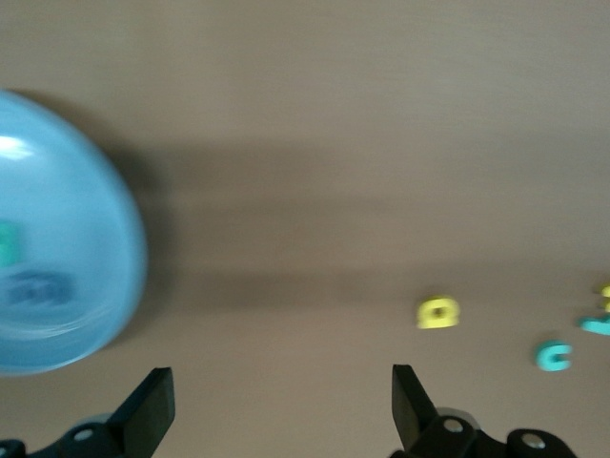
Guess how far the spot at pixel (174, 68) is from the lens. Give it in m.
0.231 m
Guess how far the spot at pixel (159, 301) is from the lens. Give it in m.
0.281 m
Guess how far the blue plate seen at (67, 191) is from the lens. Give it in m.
0.248 m
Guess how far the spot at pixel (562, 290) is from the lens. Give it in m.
0.282 m
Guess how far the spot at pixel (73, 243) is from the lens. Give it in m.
0.261 m
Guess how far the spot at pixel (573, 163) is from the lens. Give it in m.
0.251 m
